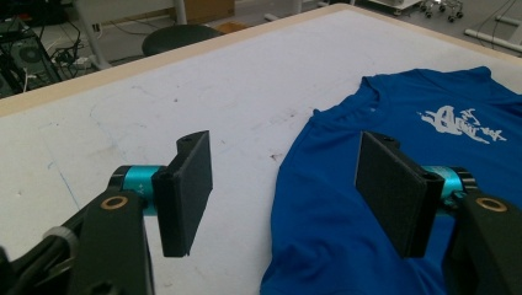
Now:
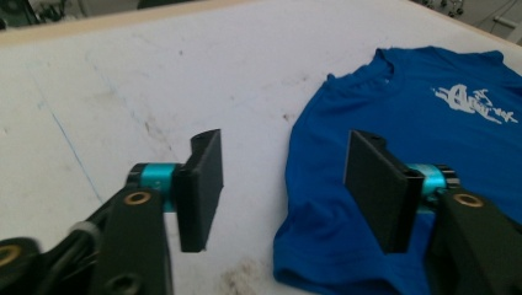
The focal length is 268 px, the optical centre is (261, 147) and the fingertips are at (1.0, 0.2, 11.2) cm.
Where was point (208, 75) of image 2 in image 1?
[201, 121]
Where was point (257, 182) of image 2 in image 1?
[246, 226]
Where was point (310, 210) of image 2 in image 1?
[294, 253]
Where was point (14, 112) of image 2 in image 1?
[26, 174]
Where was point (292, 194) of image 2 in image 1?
[276, 238]
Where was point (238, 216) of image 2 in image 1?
[227, 262]
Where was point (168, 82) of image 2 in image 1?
[163, 132]
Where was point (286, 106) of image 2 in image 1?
[274, 145]
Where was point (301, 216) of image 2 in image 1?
[285, 260]
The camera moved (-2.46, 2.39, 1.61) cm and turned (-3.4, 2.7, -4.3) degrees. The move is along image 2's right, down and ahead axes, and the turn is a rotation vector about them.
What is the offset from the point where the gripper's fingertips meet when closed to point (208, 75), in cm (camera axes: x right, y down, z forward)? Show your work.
Match in image 1: (201, 121)
Lens distortion: small
Without the rotation = (201, 121) rotated by (3.4, -2.7, 4.3) degrees = (190, 99)
Parallax in y = 99 - 75 = 24 px
Pixels from centre = 99 - 147 = -48 px
Depth = (focal length · move down - pixels from centre · move ahead) / parallax = (268 · 2.39 - (-48) · 1.61) / 24 = (640.52 - (-77.28)) / 24 = 717.8 / 24 = 29.9 cm
Right of the camera = (x - centre x) · depth / focal length = (208 - 261) · 29.9 / 268 = -5.9 cm
Down from the camera = (y - centre y) · depth / focal length = (75 - 147) · 29.9 / 268 = -8.0 cm
Offset = (right, down, depth) - fingertips = (-5.9, -8.0, 29.9) - (1.0, 0.2, 11.2) = (-6.9, -8.2, 18.7) cm
Between the fingers? no
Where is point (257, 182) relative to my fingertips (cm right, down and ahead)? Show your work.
Match in image 1: (246, 226)
Lens distortion: small
Without the rotation = (246, 226) rotated by (3.4, -2.7, 4.3) degrees = (228, 208)
Parallax in x = 228 - 257 = -29 px
Pixels from centre = 228 - 261 = -33 px
Depth = (focal length · move right - pixels from centre · move ahead) / parallax = (268 · (-2.46) - (-33) · 1.61) / (-29) = (-659.28 - (-53.13)) / (-29) = -606.15 / (-29) = 20.9 cm
Right of the camera = (x - centre x) · depth / focal length = (257 - 261) · 20.9 / 268 = -0.3 cm
Down from the camera = (y - centre y) · depth / focal length = (182 - 147) · 20.9 / 268 = 2.7 cm
Offset = (right, down, depth) - fingertips = (-0.3, 2.7, 20.9) - (1.0, 0.2, 11.2) = (-1.3, 2.5, 9.7) cm
Between the fingers? no
